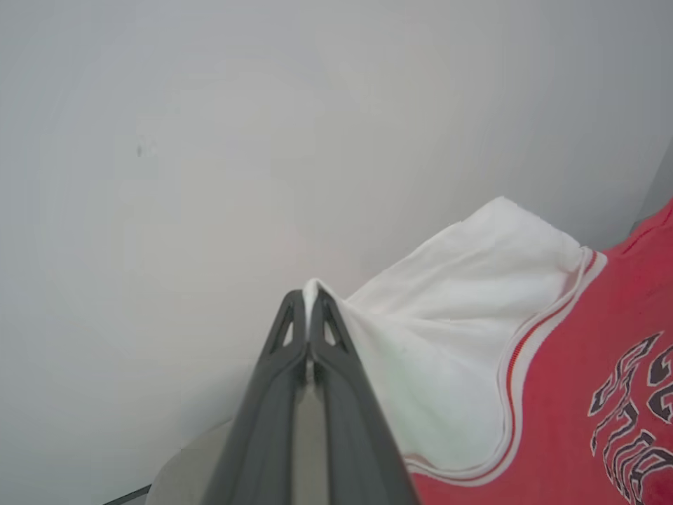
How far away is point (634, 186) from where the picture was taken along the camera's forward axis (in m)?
0.545

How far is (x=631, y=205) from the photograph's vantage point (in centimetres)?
57.1

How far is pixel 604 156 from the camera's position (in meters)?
0.496

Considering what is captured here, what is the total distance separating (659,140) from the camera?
0.499m

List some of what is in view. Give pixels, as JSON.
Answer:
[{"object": "white sleeve", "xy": [442, 337]}]

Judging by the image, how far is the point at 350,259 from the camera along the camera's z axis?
1.624 ft

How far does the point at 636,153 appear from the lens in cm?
50.3
